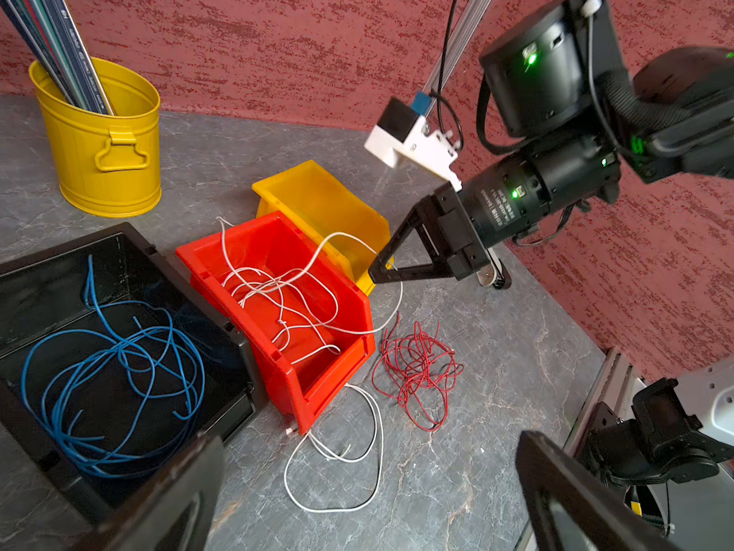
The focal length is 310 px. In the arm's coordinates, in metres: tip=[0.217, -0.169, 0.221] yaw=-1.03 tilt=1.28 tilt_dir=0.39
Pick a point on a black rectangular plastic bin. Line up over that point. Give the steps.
Black rectangular plastic bin: at (20, 312)
Where the gripper would land: (246, 537)
Error right in the picture ≈ -0.196 m
Error up in the picture ≈ 0.107 m
Picture right, in the arm's axes = (cos(yaw), sin(yaw)) = (cos(-1.03), sin(-1.03)) = (0.515, -0.857)
Picture up, in the arm's axes = (-sin(yaw), cos(yaw)) = (0.857, 0.515)
Move = error right × picture right + error up × picture up = -0.196 × (0.515, -0.857) + 0.107 × (0.857, 0.515) = (-0.009, 0.223) m
Goal = tip + move = (0.217, -0.169) + (-0.009, 0.223) = (0.208, 0.054) m
Length of the move = √((-0.009)² + 0.223²) = 0.223 m
Lined up already (within 0.02 m)? 0.223 ≥ 0.02, so no
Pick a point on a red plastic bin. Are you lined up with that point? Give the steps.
Red plastic bin: at (268, 244)
Where the gripper would land: (246, 537)
Error right in the picture ≈ -0.050 m (measured in the arm's xy plane; from this camera angle, the point appears right of the landing spot)
Error up in the picture ≈ 0.245 m
Picture right, in the arm's axes = (cos(yaw), sin(yaw)) = (cos(-1.03), sin(-1.03)) = (0.515, -0.857)
Picture up, in the arm's axes = (-sin(yaw), cos(yaw)) = (0.857, 0.515)
Move = error right × picture right + error up × picture up = -0.050 × (0.515, -0.857) + 0.245 × (0.857, 0.515) = (0.184, 0.169) m
Goal = tip + move = (0.217, -0.169) + (0.184, 0.169) = (0.401, 0.000) m
Length of the move = √(0.184² + 0.169²) = 0.250 m
Lined up (within 0.02 m)? 0.250 ≥ 0.02, so no
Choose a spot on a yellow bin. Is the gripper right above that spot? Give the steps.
Yellow bin: at (105, 150)
Where the gripper would land: (246, 537)
Error right in the picture ≈ -0.206 m
Error up in the picture ≈ 0.243 m
Picture right, in the arm's axes = (cos(yaw), sin(yaw)) = (cos(-1.03), sin(-1.03)) = (0.515, -0.857)
Picture up, in the arm's axes = (-sin(yaw), cos(yaw)) = (0.857, 0.515)
Move = error right × picture right + error up × picture up = -0.206 × (0.515, -0.857) + 0.243 × (0.857, 0.515) = (0.102, 0.302) m
Goal = tip + move = (0.217, -0.169) + (0.102, 0.302) = (0.319, 0.133) m
Length of the move = √(0.102² + 0.302²) = 0.319 m
Lined up (within 0.02 m)? 0.319 ≥ 0.02, so no
